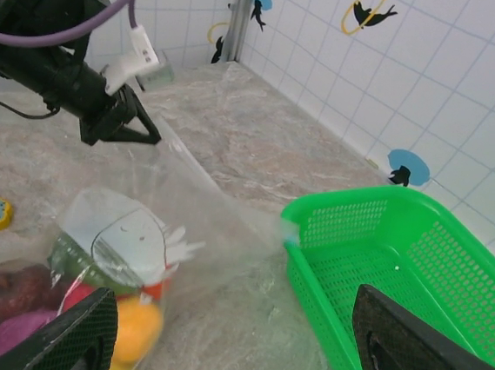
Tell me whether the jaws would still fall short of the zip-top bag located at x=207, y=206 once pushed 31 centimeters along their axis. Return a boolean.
False
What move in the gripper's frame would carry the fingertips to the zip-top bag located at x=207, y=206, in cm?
Left: 2.7 centimeters, down: 11.1 centimeters, forward: 24.3 centimeters.
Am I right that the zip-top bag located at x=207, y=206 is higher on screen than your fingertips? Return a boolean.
True.
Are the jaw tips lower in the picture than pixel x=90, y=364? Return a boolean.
False.
